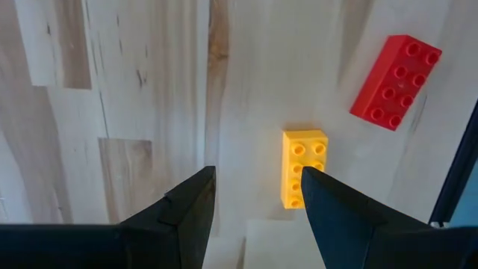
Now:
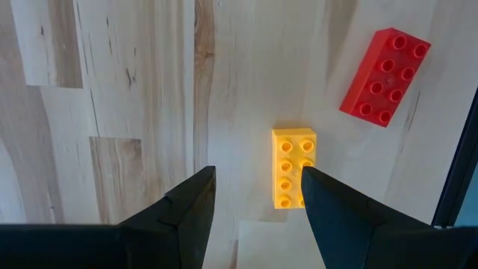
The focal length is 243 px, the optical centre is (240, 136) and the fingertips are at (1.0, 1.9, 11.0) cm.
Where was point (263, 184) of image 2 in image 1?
[272, 185]
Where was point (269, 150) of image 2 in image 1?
[279, 152]
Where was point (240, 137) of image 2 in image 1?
[251, 139]
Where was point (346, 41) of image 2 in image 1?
[359, 45]
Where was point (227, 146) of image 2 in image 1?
[238, 148]
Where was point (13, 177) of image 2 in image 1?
[18, 178]
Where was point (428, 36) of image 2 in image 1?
[438, 42]
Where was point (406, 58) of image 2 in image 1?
[418, 65]
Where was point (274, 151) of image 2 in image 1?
[285, 153]
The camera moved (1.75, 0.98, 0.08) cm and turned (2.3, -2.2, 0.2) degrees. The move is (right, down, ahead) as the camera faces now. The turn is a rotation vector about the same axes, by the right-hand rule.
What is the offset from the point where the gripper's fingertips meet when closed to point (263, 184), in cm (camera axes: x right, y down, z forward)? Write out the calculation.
In image 1: (272, 185)
Lens distortion: small
With the camera's turn undone = (272, 185) rotated by (-2.3, 2.2, -0.2) degrees = (282, 195)
Shift in x = 282 - 263 = 19 px
Pixels from centre = 282 - 240 = 42 px
Depth = (focal length · move right - pixels from centre · move ahead) / shift = (243 · 1.75 - 42 · 0.08) / 19 = (425.25 - 3.36) / 19 = 421.89 / 19 = 22.2 cm
Right of the camera = (x - centre x) · depth / focal length = (263 - 240) · 22.2 / 243 = 2.1 cm
Down from the camera = (y - centre y) · depth / focal length = (184 - 136) · 22.2 / 243 = 4.4 cm
From the fingertips = (right, down, depth) - fingertips = (2.1, 4.4, 22.2) - (1.0, 1.9, 11.0) = (1.1, 2.5, 11.2) cm
Is that point where the fingertips would close? no
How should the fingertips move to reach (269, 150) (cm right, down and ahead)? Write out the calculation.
In image 1: (279, 152)
Lens distortion: small
With the camera's turn undone = (279, 152) rotated by (-2.3, 2.2, -0.2) degrees = (289, 162)
Shift in x = 289 - 269 = 20 px
Pixels from centre = 289 - 240 = 49 px
Depth = (focal length · move right - pixels from centre · move ahead) / shift = (243 · 1.75 - 49 · 0.08) / 20 = (425.25 - 3.92) / 20 = 421.33 / 20 = 21.1 cm
Right of the camera = (x - centre x) · depth / focal length = (269 - 240) · 21.1 / 243 = 2.5 cm
Down from the camera = (y - centre y) · depth / focal length = (150 - 136) · 21.1 / 243 = 1.2 cm
From the fingertips = (right, down, depth) - fingertips = (2.5, 1.2, 21.1) - (1.0, 1.9, 11.0) = (1.5, -0.7, 10.1) cm
Is that point where the fingertips would close? no
